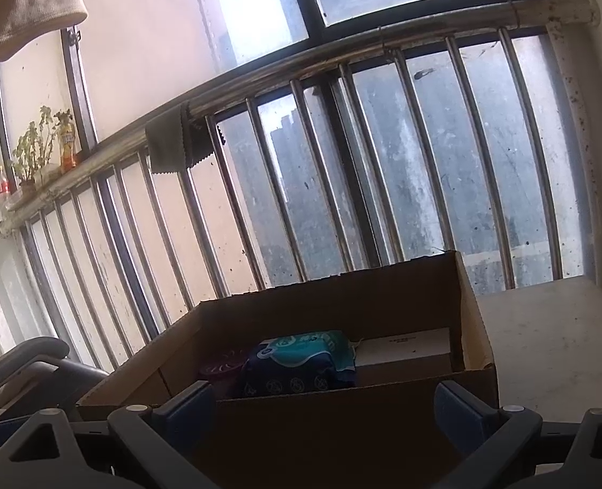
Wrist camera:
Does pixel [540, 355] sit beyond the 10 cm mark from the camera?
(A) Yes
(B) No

A

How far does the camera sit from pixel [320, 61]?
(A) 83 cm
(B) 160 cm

A

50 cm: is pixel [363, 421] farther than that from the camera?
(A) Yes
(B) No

B

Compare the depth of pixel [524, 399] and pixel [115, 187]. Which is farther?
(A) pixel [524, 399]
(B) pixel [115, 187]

B

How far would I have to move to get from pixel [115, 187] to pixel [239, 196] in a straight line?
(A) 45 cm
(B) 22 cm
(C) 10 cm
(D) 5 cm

A

